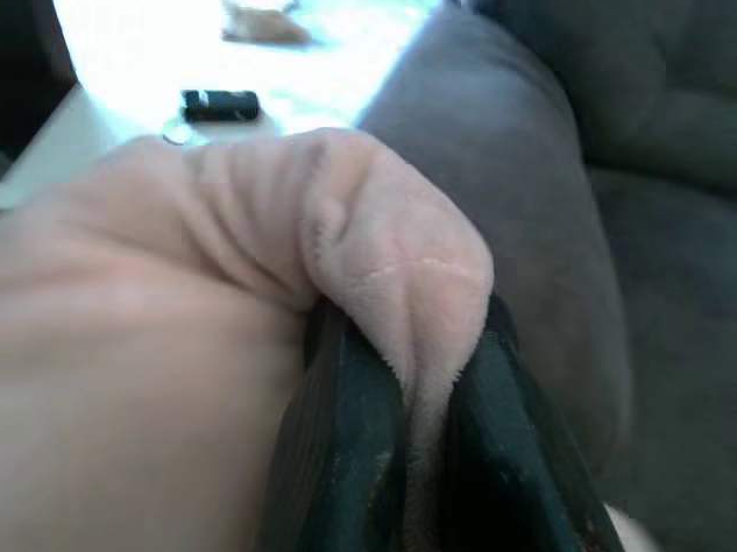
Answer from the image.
Prompt: How far into the scene is the spot at pixel <259, 362>, counting from the camera in inches? Reply in plain English.
Response: The spot at pixel <259, 362> appears at a camera distance of 3.9 in.

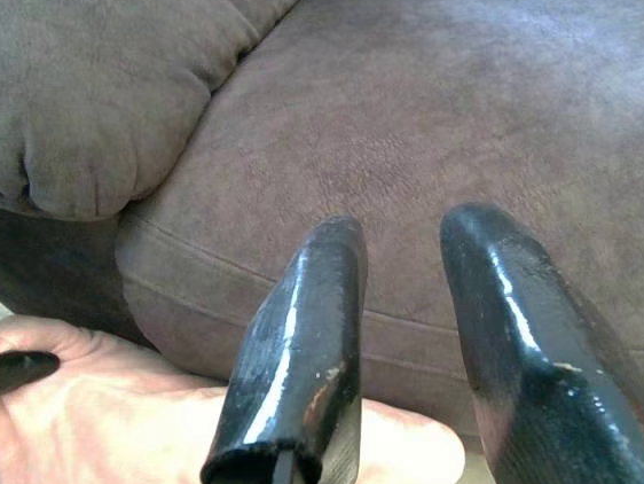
Prompt: How far into the scene is the spot at pixel <206, 202>, counting from the camera in inches? Reply in plain English.
Response: The spot at pixel <206, 202> appears at a camera distance of 12.0 in.

